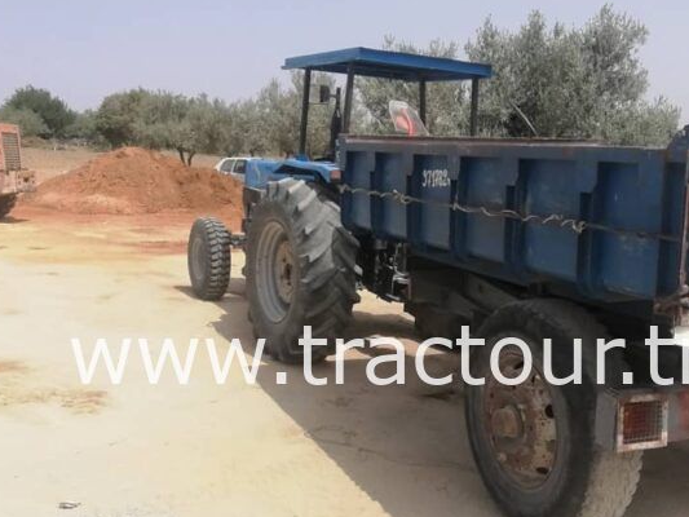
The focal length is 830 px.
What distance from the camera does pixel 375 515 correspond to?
4.13m

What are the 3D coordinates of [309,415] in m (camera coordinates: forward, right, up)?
(5.53, -0.23, -1.05)

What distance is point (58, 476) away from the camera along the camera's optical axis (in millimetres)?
4460

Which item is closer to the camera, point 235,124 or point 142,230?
point 142,230

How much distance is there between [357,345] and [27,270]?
5466 millimetres

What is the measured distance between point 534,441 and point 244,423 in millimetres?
2164

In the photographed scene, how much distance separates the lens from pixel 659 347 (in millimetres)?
3605

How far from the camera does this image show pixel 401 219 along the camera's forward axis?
5.23 metres

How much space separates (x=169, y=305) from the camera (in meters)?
8.82

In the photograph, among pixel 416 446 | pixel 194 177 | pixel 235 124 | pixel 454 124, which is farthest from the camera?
pixel 235 124

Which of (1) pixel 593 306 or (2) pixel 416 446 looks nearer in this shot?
(1) pixel 593 306

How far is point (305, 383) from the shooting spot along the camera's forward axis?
6241 millimetres

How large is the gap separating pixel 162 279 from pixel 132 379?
14.5 feet

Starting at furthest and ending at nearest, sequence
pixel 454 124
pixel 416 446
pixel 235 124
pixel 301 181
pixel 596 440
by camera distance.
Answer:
1. pixel 235 124
2. pixel 454 124
3. pixel 301 181
4. pixel 416 446
5. pixel 596 440

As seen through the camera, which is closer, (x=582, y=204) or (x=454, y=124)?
(x=582, y=204)

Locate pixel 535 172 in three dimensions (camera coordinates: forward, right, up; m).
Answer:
(3.86, 0.90, 0.41)

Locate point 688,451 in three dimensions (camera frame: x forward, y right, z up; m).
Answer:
(5.03, 2.14, -1.20)

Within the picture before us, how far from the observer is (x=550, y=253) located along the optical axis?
376 centimetres

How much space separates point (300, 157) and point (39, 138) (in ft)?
164

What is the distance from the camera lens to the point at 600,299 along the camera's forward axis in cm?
354

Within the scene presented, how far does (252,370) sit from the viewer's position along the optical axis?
653cm

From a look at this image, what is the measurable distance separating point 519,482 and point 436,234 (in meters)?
1.53

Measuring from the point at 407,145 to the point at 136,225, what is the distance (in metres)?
13.6
